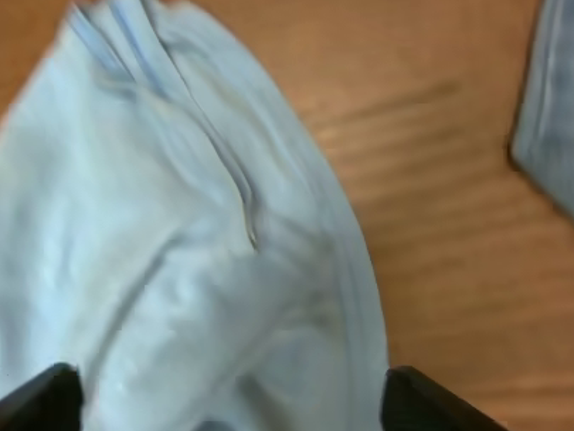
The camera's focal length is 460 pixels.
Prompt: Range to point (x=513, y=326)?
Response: 7.3 inches

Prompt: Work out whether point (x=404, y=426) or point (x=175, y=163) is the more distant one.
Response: point (x=175, y=163)

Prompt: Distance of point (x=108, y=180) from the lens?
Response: 7.7 inches

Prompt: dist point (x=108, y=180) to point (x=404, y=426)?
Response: 6.2 inches

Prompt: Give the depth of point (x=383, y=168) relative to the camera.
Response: 7.5 inches

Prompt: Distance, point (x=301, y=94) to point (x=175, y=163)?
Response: 2.4 inches

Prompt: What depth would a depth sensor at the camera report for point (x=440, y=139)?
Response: 7.5 inches

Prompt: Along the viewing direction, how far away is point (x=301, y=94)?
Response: 7.6 inches

